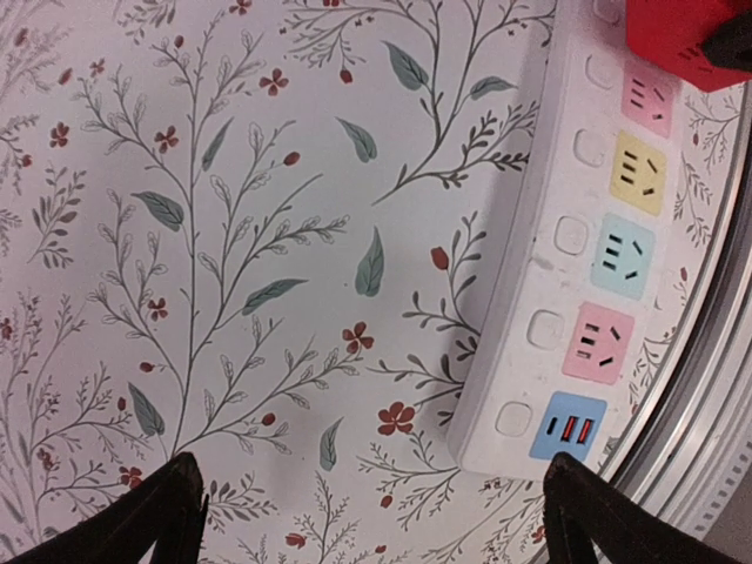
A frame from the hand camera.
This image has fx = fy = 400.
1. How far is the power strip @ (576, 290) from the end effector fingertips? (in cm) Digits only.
11.9
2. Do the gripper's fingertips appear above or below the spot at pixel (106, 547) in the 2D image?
above
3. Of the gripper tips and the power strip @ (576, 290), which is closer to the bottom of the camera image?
the gripper tips
